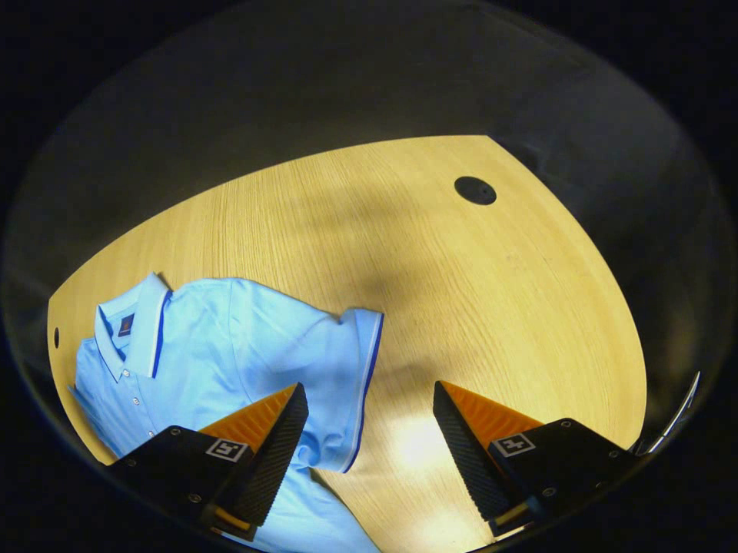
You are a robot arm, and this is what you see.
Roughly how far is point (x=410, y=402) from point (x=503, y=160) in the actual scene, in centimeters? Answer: 35.4
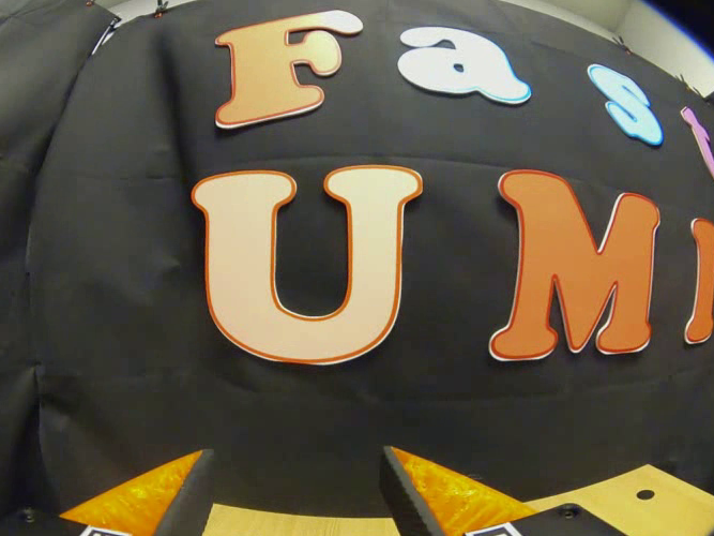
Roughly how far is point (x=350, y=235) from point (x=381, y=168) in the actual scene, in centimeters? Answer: 12.2
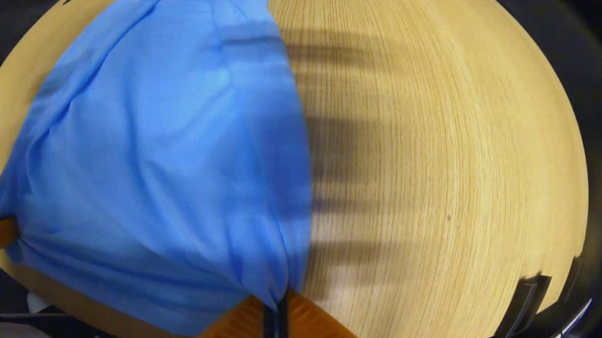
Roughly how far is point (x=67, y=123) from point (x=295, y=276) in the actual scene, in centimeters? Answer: 22.5
